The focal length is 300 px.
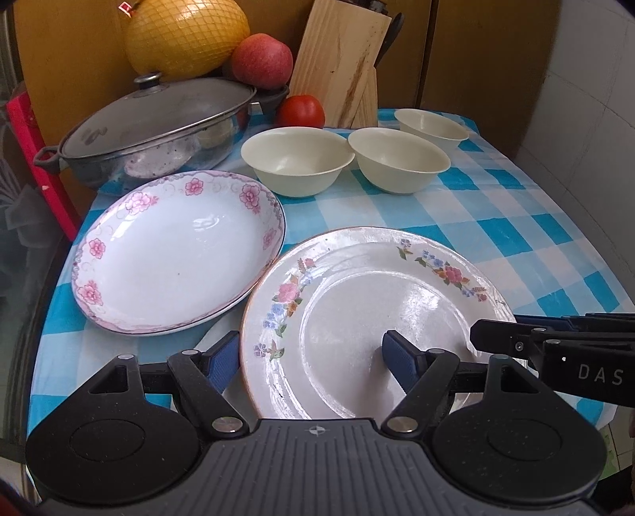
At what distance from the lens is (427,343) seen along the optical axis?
0.165 meters

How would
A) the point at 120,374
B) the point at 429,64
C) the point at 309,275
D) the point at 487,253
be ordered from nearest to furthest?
the point at 120,374 → the point at 309,275 → the point at 487,253 → the point at 429,64

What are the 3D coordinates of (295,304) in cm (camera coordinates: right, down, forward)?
(-1.2, 2.0, 16.7)

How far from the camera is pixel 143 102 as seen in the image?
25.9cm

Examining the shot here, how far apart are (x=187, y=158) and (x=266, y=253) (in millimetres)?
149

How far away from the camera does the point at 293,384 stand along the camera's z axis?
141mm

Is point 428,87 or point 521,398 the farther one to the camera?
point 428,87

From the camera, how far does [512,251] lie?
10.56 inches

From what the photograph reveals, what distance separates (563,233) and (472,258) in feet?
0.660

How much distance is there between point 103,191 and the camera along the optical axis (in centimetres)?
26.2

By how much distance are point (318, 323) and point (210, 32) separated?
0.348 metres

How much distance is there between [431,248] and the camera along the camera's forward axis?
192 millimetres

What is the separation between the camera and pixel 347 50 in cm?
33.9

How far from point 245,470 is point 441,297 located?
17.0 centimetres

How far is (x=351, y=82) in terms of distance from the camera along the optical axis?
0.378 m

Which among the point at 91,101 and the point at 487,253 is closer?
the point at 487,253

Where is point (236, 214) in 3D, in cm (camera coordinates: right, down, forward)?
(-7.3, -5.0, 26.0)

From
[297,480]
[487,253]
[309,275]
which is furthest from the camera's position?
[487,253]

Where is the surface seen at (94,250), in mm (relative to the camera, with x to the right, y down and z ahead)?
(-195, -16, 206)

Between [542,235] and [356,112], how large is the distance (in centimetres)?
32.4

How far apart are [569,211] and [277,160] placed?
70.5cm

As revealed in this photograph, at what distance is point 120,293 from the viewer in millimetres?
196

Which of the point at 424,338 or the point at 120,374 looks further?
the point at 424,338
